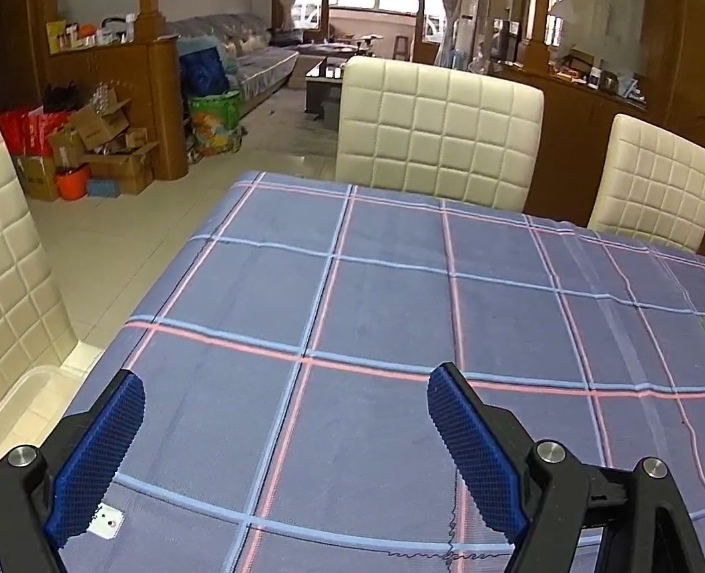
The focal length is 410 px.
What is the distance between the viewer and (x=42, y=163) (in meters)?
1.789

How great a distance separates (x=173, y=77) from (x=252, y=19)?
12.007 ft

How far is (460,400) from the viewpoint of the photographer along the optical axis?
0.362 ft

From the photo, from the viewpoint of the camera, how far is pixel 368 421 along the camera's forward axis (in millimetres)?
335

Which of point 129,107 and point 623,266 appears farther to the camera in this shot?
point 129,107

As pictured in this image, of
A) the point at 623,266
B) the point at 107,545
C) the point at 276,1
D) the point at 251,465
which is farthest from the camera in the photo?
the point at 276,1

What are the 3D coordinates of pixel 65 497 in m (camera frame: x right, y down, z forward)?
(-0.058, 0.046, 0.062)

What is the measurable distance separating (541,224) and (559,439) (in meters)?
0.417

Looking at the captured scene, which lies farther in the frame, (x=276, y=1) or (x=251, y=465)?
(x=276, y=1)

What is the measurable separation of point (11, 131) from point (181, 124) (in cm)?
113.2

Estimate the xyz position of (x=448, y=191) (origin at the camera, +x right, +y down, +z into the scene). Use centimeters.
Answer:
(19.2, -18.2, 77.8)

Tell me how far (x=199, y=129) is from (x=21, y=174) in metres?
1.235

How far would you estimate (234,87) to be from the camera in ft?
8.444

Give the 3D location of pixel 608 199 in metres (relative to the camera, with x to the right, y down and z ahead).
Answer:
(0.579, -0.178, 0.772)

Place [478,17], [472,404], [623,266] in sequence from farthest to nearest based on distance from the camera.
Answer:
[478,17], [623,266], [472,404]

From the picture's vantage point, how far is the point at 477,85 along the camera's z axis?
2.218 ft

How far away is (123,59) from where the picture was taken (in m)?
1.752

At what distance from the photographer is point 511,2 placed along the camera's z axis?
3.442 metres

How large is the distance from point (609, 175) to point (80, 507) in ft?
3.215

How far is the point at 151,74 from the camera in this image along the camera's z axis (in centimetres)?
181.5

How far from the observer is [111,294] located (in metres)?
1.444

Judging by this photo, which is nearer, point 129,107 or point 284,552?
point 284,552

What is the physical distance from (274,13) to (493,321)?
19.683ft
